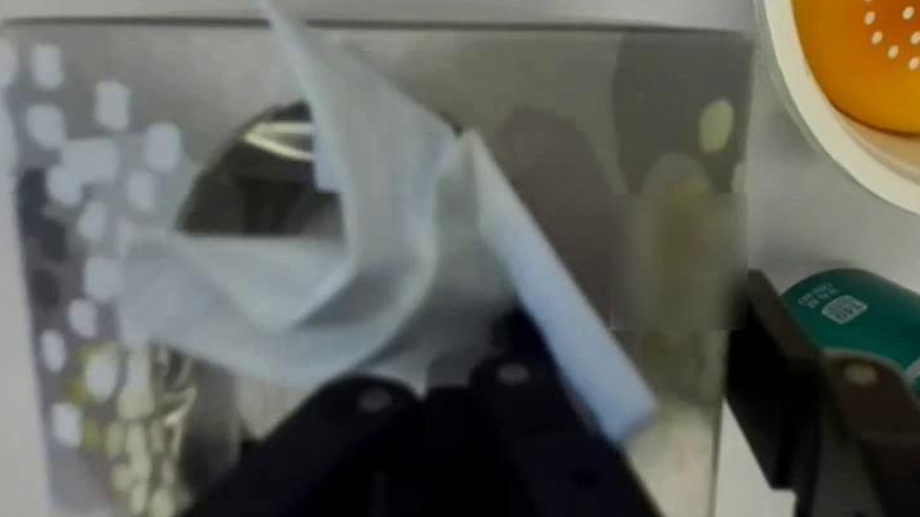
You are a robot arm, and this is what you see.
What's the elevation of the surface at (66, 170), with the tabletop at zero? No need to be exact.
5 inches
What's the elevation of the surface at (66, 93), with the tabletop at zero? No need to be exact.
5 inches
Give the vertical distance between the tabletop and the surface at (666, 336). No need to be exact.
6 inches
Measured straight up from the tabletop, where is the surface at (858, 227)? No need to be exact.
0 inches
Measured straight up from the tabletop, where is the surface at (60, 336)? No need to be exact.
5 inches
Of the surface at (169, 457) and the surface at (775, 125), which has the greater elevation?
the surface at (169, 457)
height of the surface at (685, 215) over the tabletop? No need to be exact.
6 inches
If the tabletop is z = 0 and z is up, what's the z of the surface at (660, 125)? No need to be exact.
6 inches
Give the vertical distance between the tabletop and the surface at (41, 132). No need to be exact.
5 inches
